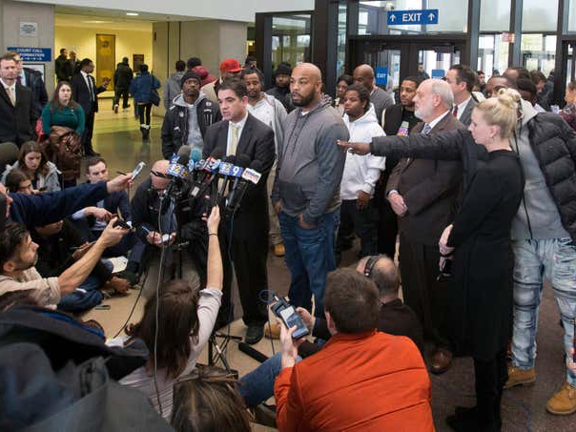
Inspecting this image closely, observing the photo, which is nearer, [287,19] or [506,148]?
[506,148]

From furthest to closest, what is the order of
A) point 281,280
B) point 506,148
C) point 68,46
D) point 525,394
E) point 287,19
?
point 68,46 → point 287,19 → point 281,280 → point 525,394 → point 506,148

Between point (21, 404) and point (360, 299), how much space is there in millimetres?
1726

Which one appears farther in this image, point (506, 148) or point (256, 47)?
point (256, 47)

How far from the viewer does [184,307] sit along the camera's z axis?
108 inches

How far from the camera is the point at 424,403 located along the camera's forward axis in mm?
2270

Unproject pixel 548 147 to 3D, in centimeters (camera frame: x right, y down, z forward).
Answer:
(130, -34, 342)

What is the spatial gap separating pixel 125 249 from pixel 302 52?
7428 mm

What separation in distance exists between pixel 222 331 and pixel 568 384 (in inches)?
86.8

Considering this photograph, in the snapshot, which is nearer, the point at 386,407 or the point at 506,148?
the point at 386,407

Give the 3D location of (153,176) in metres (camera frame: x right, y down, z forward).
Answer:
(-0.85, -0.25, 4.33)

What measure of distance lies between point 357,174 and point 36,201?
2.81 metres

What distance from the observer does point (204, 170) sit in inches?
132

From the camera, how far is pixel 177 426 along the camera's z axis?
218 centimetres

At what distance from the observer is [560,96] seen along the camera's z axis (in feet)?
31.6

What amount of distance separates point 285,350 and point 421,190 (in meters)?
1.73

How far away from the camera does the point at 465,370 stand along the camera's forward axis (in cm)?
419

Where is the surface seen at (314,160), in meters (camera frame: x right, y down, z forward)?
(0.16, -0.35, 4.30)

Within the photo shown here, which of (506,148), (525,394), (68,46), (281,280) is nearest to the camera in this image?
(506,148)

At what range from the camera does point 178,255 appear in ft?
12.7

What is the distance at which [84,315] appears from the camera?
195 inches

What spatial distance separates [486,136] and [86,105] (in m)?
9.90

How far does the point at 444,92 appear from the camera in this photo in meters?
4.00
